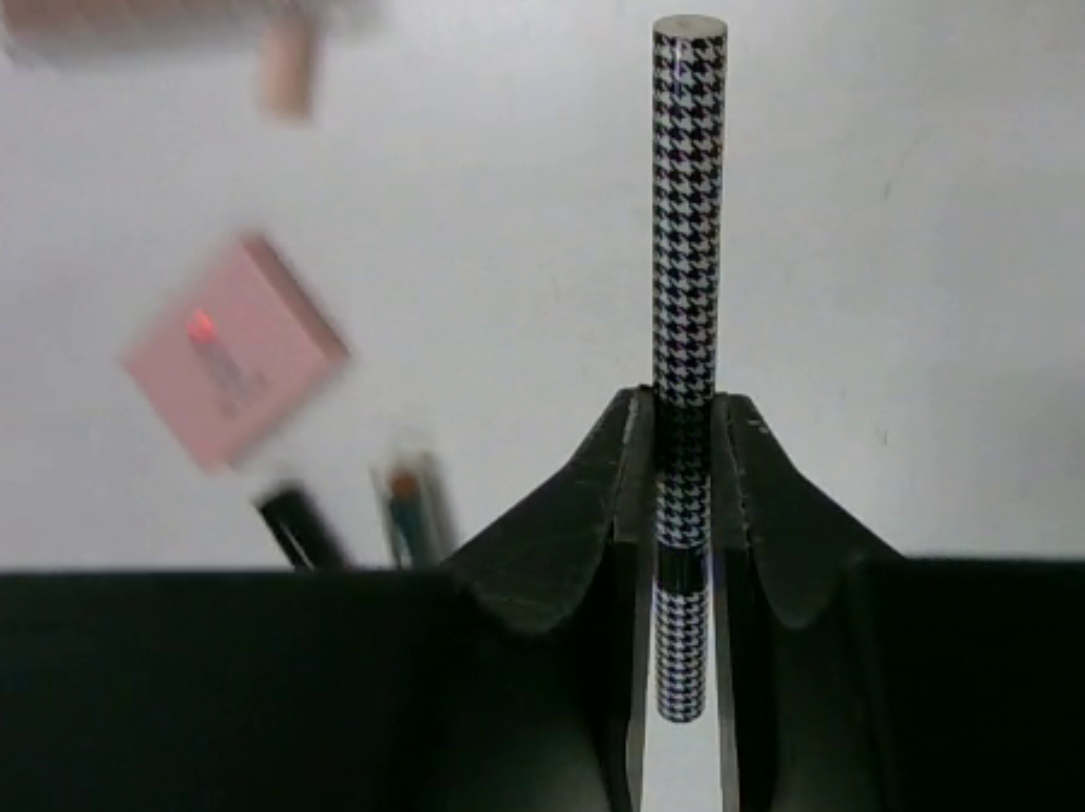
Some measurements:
| the pink compact grip opening (cm) | 5.2 |
| the pink compact camera depth (cm) | 31.4 |
